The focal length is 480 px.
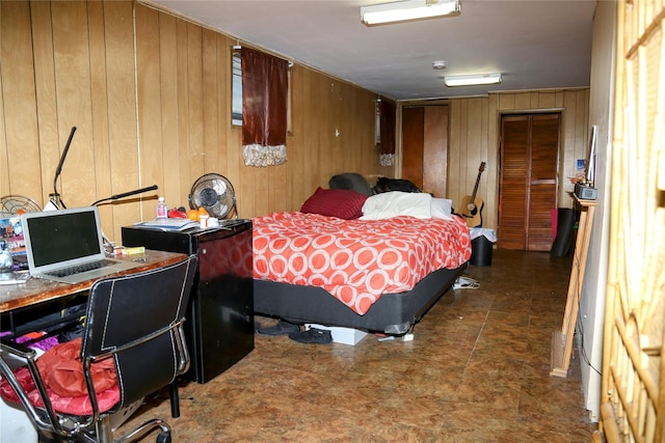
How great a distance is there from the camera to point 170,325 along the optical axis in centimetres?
185

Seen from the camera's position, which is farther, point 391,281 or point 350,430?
point 391,281

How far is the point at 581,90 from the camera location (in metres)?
6.48

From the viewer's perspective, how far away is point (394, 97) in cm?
726

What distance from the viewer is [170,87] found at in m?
3.32

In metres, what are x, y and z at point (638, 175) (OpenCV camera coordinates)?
(0.91, -0.14, 1.44)

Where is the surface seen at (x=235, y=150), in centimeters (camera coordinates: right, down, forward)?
(-80, -58, 397)

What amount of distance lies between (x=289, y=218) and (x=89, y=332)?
8.99 feet

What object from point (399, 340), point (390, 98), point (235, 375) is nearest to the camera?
point (235, 375)

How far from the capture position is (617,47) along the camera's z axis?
1.66 meters

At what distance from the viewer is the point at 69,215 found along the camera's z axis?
84.6 inches

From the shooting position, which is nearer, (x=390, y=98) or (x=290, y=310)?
(x=290, y=310)

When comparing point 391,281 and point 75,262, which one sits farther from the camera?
point 391,281

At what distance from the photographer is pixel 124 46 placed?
2947 millimetres

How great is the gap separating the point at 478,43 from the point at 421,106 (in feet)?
11.2

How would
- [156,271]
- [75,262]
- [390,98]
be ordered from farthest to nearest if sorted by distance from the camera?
[390,98] > [75,262] > [156,271]

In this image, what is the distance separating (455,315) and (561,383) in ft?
4.12

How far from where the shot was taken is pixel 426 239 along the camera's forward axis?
355 cm

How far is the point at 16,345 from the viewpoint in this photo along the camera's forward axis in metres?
1.55

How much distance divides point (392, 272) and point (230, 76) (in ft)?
6.85

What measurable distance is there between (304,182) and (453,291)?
6.14 ft

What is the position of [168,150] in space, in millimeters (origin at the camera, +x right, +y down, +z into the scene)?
(-1124, -485, 3326)

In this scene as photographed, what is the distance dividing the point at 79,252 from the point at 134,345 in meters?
0.74
